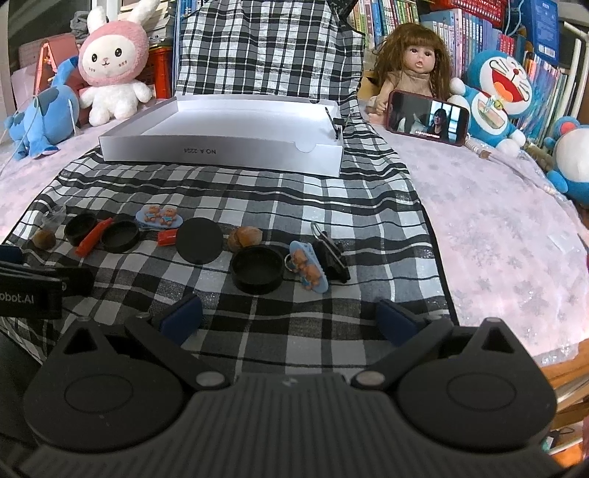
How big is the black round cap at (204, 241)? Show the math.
True size ≈ 3.3 cm
Endpoints: (175, 241), (223, 241)
Size in the image = 223 − 175 = 48 px
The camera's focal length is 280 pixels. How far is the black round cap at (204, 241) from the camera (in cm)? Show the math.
Distance from the camera = focal length × true size / size in the image = 280 × 3.3 / 48 = 19.2 cm
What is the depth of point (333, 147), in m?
0.26
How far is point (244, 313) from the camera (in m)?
0.15
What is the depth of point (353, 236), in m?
0.21
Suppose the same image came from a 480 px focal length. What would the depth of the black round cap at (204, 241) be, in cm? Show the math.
Distance from the camera = focal length × true size / size in the image = 480 × 3.3 / 48 = 33.0 cm
